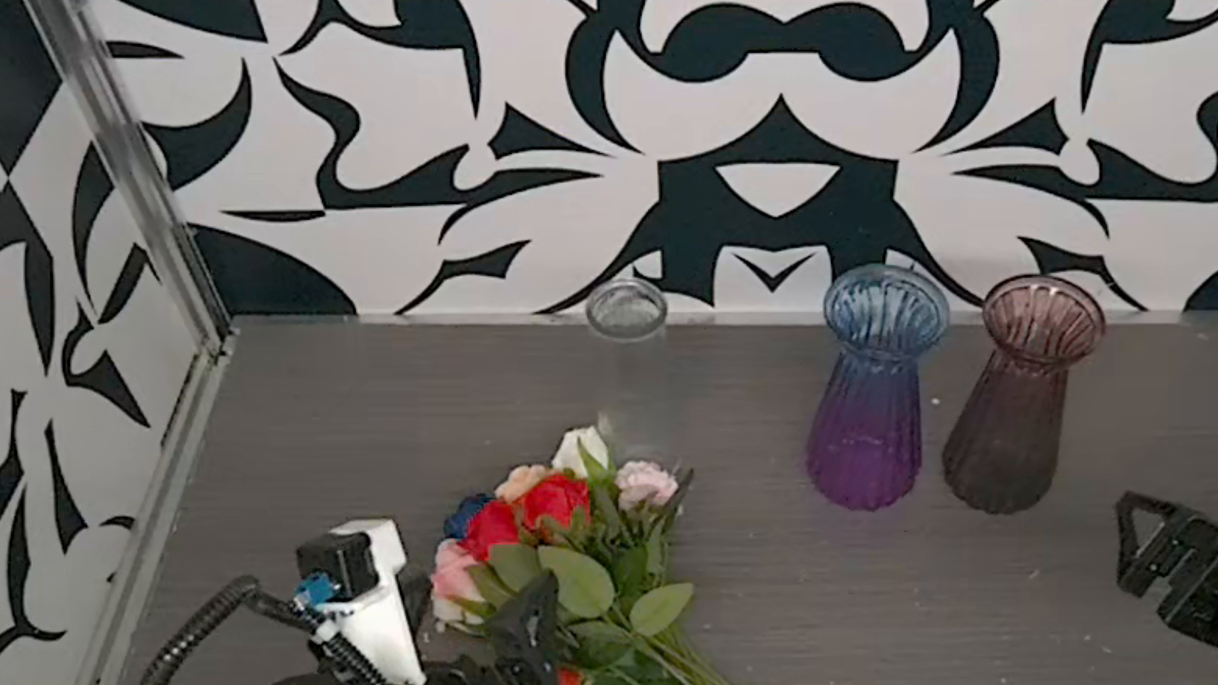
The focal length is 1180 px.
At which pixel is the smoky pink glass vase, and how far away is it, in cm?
(1036, 325), 99.8 cm
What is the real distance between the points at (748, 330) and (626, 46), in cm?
33.2
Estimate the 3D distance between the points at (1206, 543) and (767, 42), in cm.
59.0
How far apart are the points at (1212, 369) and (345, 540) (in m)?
0.954
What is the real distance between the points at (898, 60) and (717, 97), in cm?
16.9
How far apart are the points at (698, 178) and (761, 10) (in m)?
0.190
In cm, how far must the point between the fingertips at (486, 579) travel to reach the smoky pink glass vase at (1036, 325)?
52.1
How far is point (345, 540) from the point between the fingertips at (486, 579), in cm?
12.9
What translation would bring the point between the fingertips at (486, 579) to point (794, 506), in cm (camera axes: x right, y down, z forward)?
21.3, -2.6, 36.0
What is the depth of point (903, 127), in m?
1.120
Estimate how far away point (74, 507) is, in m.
1.045
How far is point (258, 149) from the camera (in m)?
1.123
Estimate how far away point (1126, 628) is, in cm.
73.0
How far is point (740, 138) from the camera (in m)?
1.127
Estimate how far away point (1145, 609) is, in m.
0.733
